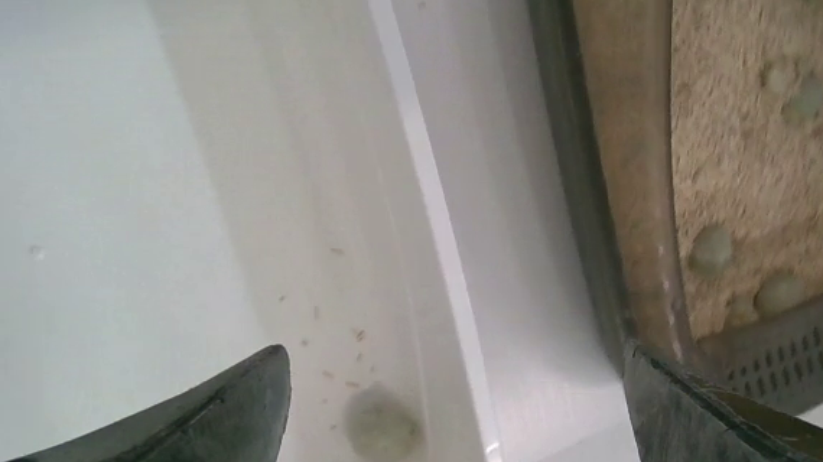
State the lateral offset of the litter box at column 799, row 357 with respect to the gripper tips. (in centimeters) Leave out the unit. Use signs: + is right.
20.7

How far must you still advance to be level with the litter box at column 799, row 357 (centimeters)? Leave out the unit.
10.3

